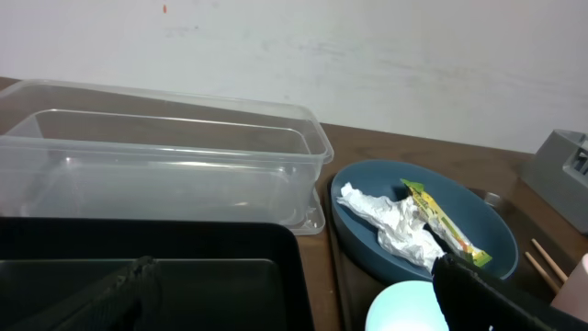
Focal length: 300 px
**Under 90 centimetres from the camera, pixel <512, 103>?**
Yes.

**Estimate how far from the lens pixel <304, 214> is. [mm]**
346 millimetres.

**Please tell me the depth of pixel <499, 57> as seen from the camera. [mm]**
556 millimetres.

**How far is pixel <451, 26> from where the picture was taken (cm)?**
52.6 centimetres.

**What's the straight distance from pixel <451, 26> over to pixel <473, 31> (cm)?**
4.4 centimetres.

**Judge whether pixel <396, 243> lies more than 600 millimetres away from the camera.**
No.

